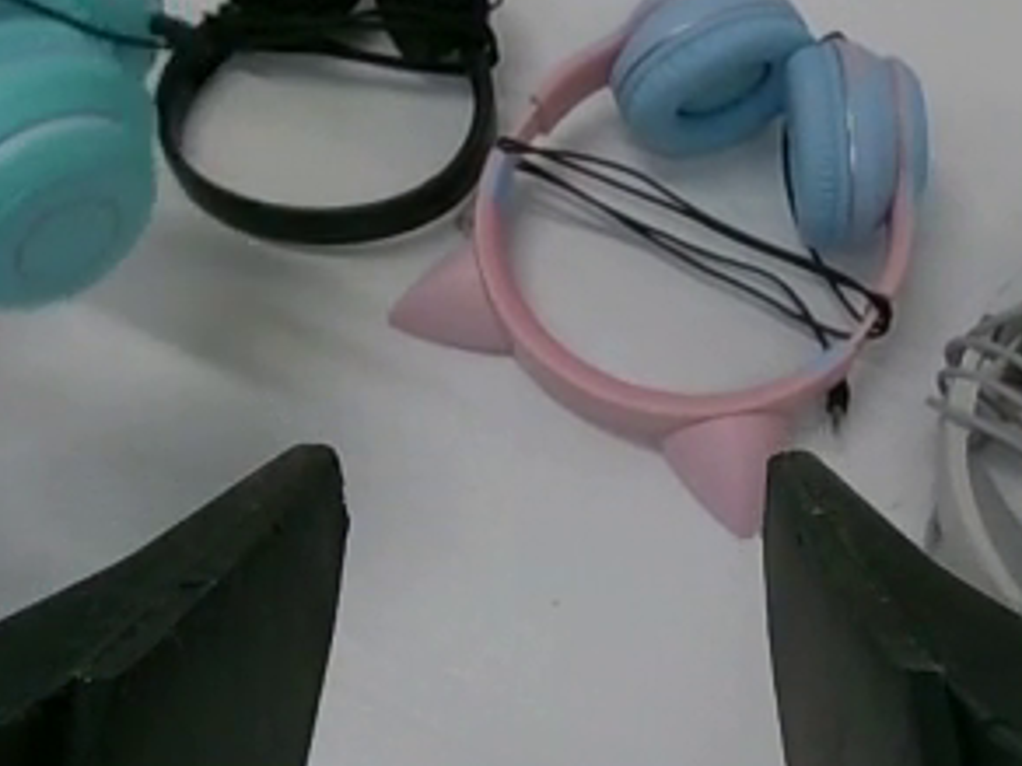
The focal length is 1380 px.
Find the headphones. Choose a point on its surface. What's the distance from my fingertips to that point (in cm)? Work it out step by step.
Where the fingertips would meet: pixel (546, 481), depth ~ 14.9 cm
Headphones: pixel (715, 61), depth ~ 56.3 cm
Forward = object depth - fingertip depth = 56.3 - 14.9 = 41.4 cm
Right of the fingertips ~ 5.3 cm
Down from the fingertips ~ -11.9 cm
Distance = sqrt(forward**2 + right**2 + down**2) = sqrt(41.4**2 + 5.3**2 + (-11.9)**2) = 43.4 cm
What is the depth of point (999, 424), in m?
0.510
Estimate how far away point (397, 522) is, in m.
0.516
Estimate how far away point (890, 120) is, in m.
0.543
